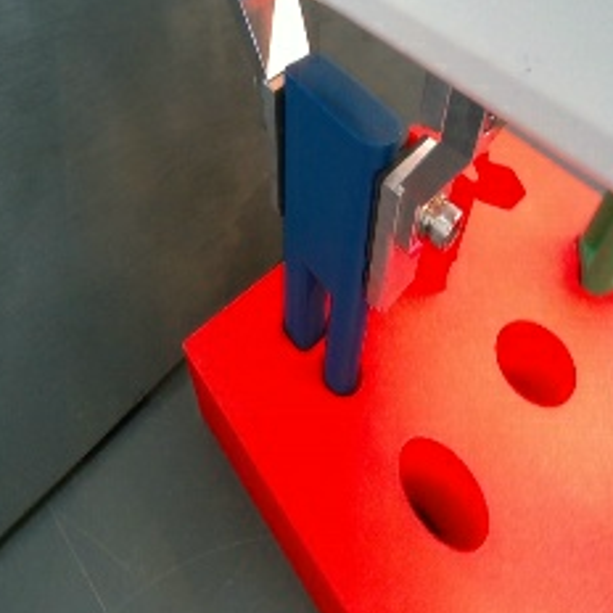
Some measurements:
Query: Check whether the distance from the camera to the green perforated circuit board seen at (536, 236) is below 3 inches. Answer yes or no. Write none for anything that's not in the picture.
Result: none
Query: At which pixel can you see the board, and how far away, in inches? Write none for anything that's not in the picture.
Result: (299, 429), 6.6 inches
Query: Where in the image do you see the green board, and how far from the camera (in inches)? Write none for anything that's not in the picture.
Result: none
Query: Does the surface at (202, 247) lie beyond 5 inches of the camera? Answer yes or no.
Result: yes
